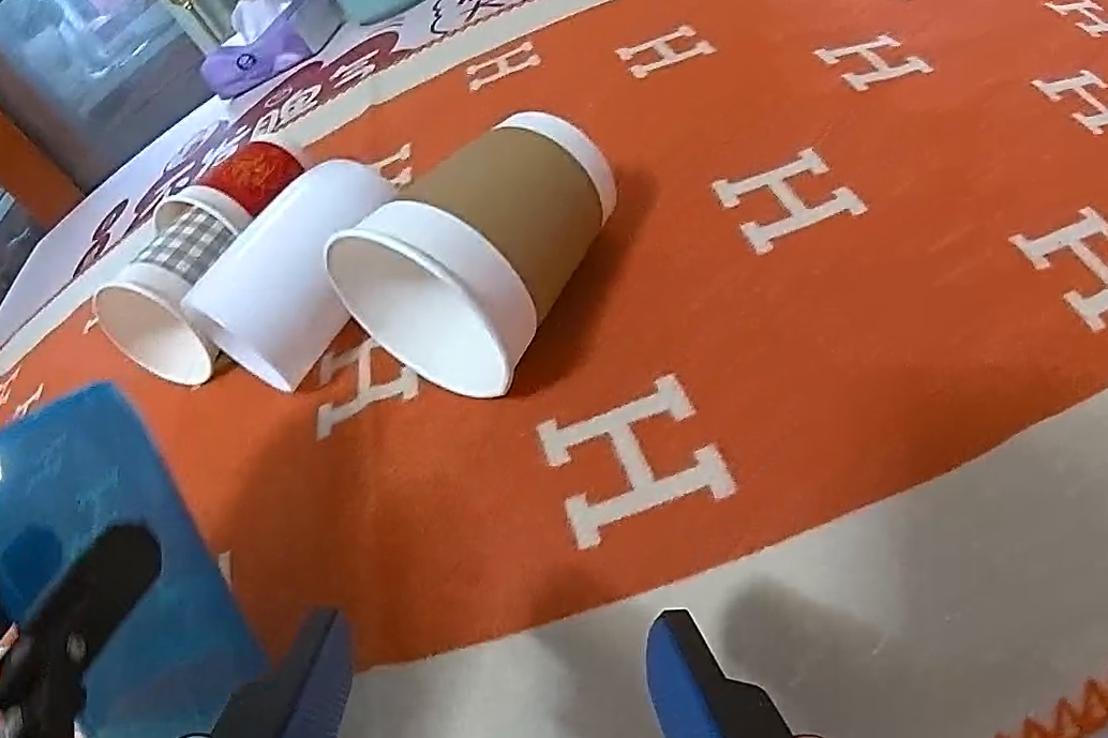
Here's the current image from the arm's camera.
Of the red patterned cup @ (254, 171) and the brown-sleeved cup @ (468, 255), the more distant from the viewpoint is the red patterned cup.
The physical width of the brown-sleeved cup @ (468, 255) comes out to 57 mm.
